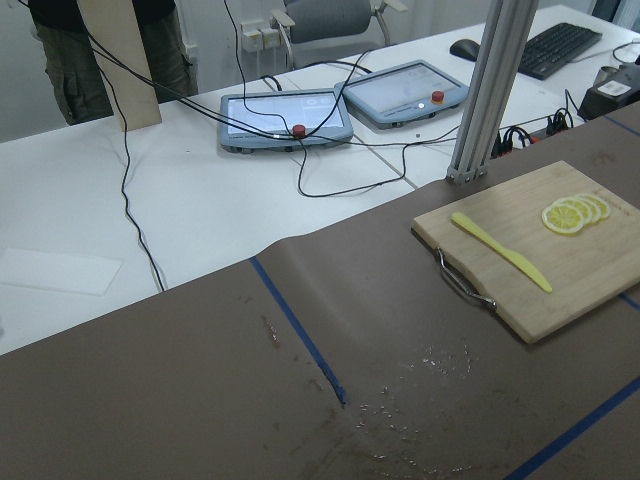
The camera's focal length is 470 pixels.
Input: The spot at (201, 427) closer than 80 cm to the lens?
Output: Yes.
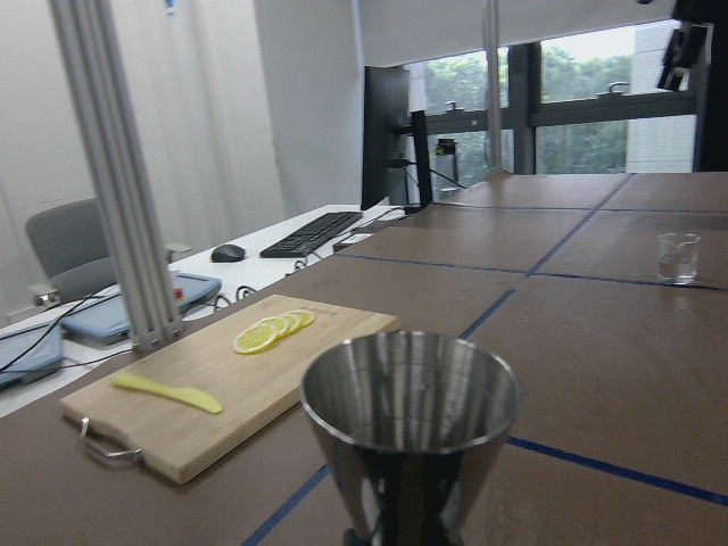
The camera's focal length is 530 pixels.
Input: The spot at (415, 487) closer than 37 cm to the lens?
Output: Yes.
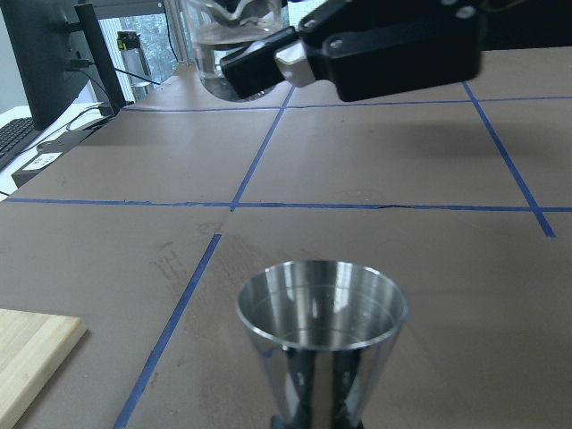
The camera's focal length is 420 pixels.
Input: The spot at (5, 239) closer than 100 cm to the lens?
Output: Yes.
